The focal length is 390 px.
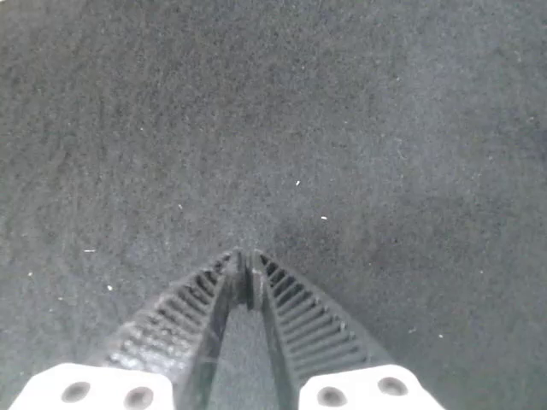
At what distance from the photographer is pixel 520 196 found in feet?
0.497

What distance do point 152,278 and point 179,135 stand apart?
2.24 inches

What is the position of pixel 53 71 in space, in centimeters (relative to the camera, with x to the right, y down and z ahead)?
(-8.7, -5.2, 15.8)

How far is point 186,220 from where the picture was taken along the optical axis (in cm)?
15.2

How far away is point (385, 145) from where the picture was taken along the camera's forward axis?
6.05 inches

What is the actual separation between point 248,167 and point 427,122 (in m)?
0.073

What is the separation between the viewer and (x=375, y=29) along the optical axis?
157mm

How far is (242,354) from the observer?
0.147m

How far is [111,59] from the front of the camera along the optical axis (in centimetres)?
15.7

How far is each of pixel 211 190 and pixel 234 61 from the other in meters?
0.053

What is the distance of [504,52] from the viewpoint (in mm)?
155

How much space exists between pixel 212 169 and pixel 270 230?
1.31 inches

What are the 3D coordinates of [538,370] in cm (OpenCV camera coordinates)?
(10.3, 6.5, 14.6)

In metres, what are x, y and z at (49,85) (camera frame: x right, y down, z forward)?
(-0.089, -0.046, 0.158)

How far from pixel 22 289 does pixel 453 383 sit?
170 millimetres

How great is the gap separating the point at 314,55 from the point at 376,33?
0.026m

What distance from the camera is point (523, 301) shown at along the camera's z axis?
0.149 m

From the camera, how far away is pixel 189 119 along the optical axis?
155mm
